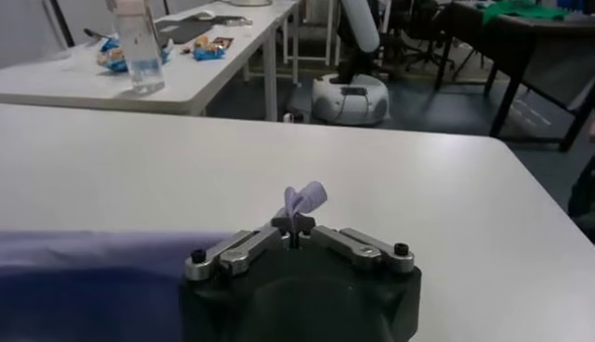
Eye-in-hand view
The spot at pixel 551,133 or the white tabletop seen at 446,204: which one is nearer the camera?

The white tabletop seen at 446,204

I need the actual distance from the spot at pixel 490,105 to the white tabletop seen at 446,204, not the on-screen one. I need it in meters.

Roughly 2.76 m

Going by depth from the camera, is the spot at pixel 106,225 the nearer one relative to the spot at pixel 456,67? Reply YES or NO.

YES

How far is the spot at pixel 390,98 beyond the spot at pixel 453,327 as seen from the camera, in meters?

Roughly 2.49 m

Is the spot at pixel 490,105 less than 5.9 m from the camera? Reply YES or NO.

YES

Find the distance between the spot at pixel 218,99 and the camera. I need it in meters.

Roughly 2.69 m

